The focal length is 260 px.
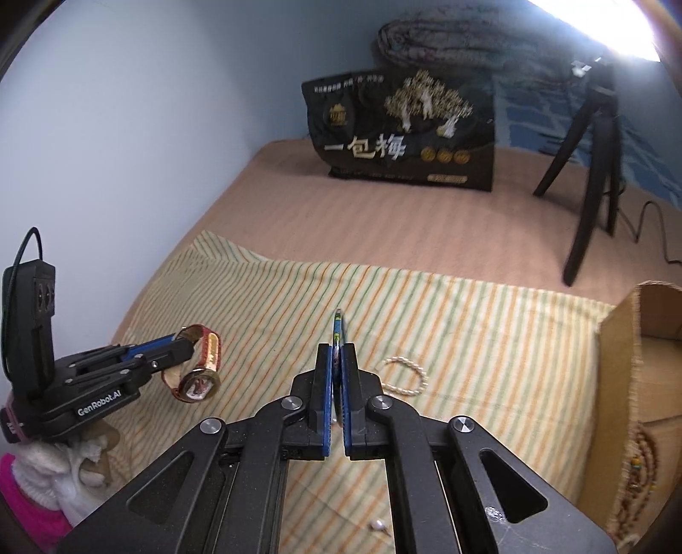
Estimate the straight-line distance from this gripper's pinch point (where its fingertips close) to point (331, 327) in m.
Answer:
0.084

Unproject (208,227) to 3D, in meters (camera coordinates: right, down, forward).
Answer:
(-0.209, -0.092, 0.387)

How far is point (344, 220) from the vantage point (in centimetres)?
29.5

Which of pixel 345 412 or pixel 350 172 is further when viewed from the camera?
pixel 350 172

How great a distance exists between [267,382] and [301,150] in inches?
16.68

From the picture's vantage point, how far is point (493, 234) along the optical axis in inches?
8.81

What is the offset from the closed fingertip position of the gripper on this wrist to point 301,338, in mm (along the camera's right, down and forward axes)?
(-30, 9, 86)

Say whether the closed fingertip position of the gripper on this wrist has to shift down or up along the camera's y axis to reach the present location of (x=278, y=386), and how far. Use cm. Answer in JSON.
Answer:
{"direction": "down", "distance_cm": 4.5}

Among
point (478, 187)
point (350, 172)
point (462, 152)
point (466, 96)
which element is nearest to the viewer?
point (466, 96)

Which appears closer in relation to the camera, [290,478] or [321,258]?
[290,478]

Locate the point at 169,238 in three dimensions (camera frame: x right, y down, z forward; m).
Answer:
(-0.295, -0.079, 0.395)

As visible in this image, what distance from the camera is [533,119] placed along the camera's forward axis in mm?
388

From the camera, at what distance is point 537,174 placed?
10.19 inches

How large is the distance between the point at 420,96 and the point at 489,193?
13.8 cm

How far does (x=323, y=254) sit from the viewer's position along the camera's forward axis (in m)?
0.270

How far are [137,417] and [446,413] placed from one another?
0.314 meters

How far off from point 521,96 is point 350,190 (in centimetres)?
73.4

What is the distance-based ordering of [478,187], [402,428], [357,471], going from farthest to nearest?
1. [478,187]
2. [357,471]
3. [402,428]

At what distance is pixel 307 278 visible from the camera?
0.252 meters

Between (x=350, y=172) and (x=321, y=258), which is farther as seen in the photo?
(x=350, y=172)

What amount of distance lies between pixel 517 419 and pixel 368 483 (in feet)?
0.347

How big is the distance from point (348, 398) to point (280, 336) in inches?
5.92

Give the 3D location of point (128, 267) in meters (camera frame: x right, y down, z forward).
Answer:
(-0.348, -0.027, 0.338)

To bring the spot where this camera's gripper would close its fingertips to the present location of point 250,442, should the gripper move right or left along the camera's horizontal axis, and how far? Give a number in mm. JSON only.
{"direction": "left", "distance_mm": 24}

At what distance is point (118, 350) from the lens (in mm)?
135

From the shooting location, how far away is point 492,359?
0.510 feet

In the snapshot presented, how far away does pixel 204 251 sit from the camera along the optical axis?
1.117 feet
